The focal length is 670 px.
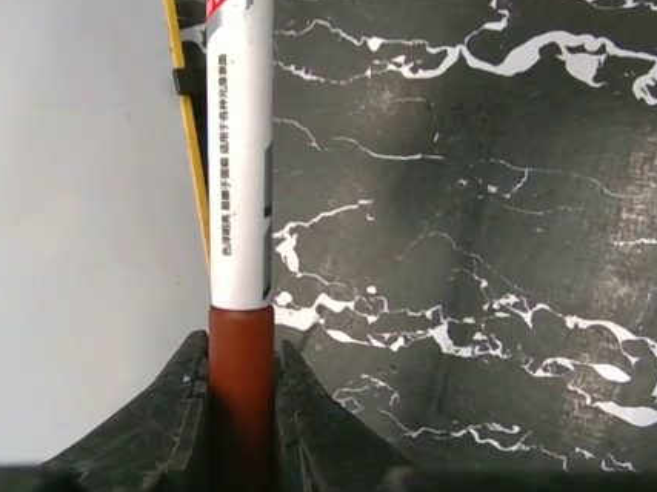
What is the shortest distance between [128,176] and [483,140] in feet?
0.544

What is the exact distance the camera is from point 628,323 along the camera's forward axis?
12.01 inches

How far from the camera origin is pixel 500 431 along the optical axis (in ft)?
1.007

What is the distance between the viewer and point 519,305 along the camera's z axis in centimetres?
31.3

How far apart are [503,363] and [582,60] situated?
14.4 cm

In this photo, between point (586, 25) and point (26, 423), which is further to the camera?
point (586, 25)

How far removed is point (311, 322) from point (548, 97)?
15.3 cm

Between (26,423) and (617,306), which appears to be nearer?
(26,423)

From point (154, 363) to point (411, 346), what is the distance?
0.120 meters

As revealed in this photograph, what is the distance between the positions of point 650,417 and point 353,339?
13.2 centimetres

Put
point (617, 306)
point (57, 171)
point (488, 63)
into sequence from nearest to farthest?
point (57, 171) → point (617, 306) → point (488, 63)

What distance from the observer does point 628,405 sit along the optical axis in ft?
0.987

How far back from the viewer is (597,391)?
0.303m

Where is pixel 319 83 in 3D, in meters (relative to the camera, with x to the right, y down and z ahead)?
(-0.006, -0.082, 0.341)

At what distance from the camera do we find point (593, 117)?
0.319 metres

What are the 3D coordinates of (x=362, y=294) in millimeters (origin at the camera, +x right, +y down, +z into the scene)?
(15, 24, 324)

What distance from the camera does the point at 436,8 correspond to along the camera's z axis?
33.7 centimetres

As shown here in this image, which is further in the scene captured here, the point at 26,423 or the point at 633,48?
the point at 633,48

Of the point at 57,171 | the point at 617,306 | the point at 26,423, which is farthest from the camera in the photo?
the point at 617,306

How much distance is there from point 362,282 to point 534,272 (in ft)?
0.256

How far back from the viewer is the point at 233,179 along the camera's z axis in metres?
0.100

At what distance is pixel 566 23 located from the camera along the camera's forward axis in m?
0.326

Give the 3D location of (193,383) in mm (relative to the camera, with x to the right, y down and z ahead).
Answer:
(-22, 23, 106)
